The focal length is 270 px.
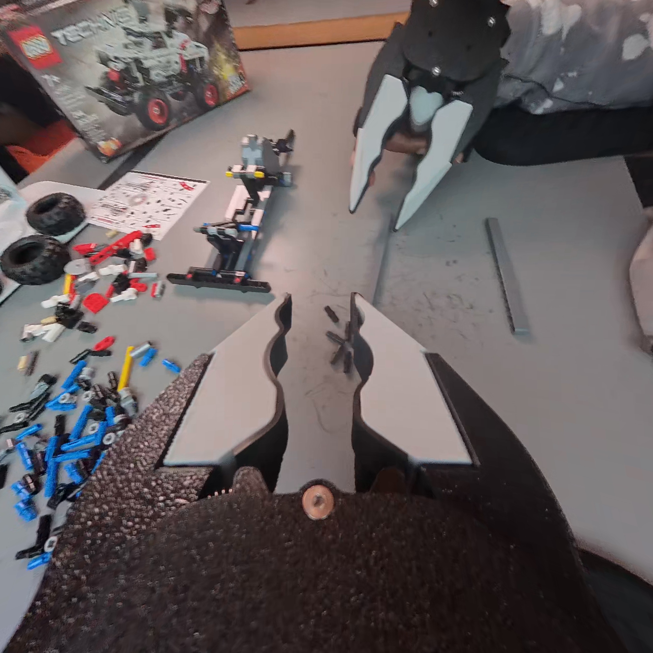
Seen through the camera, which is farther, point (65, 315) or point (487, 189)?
point (487, 189)

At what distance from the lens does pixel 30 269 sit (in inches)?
10.52

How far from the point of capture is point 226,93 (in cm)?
44.5

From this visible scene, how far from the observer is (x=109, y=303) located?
263 mm

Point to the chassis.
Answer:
(240, 240)

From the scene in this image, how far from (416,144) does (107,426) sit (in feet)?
1.18

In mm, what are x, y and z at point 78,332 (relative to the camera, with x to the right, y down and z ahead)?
(-226, 5, 250)

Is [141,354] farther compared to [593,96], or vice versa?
[593,96]

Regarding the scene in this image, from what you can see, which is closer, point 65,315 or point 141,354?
point 141,354

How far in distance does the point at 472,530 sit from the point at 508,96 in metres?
0.40

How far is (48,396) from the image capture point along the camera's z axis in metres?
0.22

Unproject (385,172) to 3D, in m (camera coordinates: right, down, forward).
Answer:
(0.067, -0.176, 0.312)

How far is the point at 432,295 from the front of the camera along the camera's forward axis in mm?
224

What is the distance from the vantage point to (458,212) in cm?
26.7

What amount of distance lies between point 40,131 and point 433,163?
236.3 cm

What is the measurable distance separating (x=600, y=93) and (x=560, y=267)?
200 millimetres

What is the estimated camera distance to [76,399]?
0.21m

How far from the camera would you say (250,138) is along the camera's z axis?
0.901 ft
